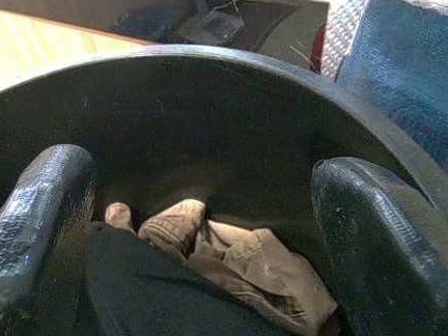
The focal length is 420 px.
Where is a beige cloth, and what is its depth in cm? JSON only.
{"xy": [245, 261], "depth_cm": 27.5}
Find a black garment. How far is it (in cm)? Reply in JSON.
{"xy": [148, 299], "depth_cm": 25.0}
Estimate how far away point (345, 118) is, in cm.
16.4
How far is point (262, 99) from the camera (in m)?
0.209
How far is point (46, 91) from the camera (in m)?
0.256
